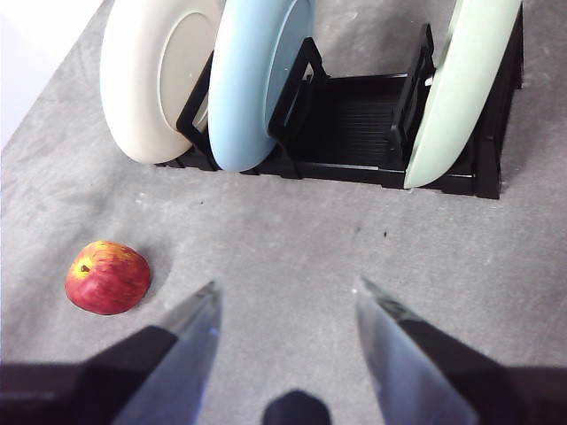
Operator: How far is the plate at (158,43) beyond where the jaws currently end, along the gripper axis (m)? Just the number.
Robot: 0.281
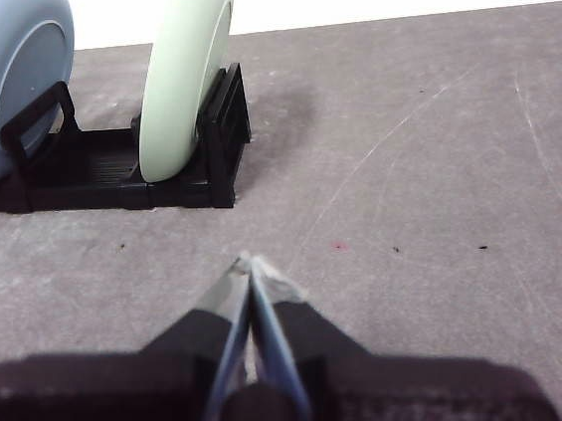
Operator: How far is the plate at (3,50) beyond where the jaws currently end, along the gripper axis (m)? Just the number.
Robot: 0.214
